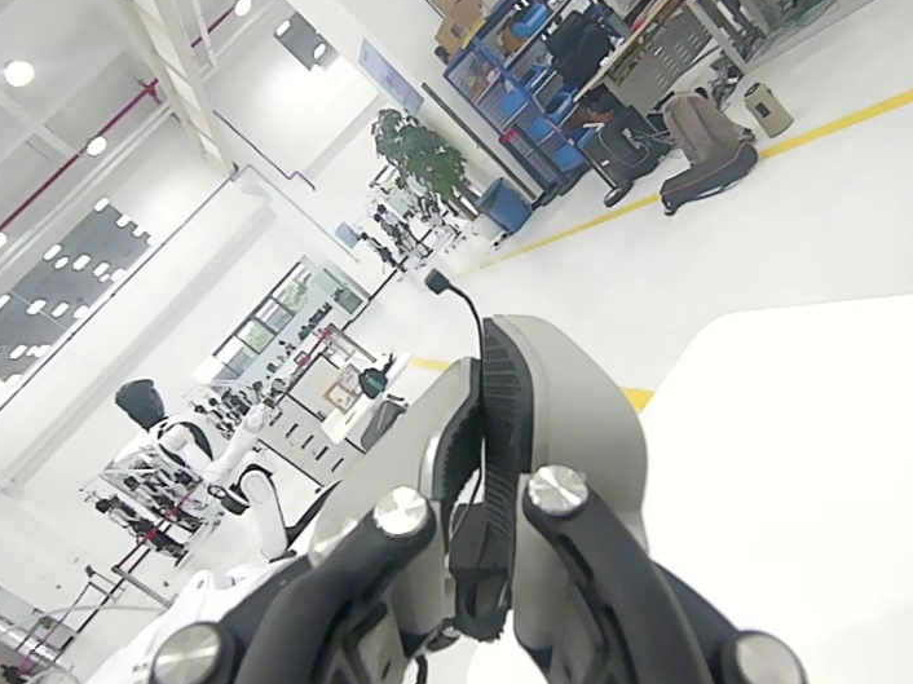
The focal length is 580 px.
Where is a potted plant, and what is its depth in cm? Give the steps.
Location: (413, 148)
Endpoints: (377, 121), (476, 196)
Size in pixels = √((476 − 377)² + (196 − 121)²) = 124 px
Physical size ≈ 122.8 cm
Distance from the camera = focal length × physical size / size in pixels = 580 × 122.8 / 124 = 574.4 cm
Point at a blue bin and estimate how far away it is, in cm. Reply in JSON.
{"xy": [499, 199], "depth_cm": 555.8}
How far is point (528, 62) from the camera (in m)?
4.893
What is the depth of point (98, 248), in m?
7.152
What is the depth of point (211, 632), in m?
0.074
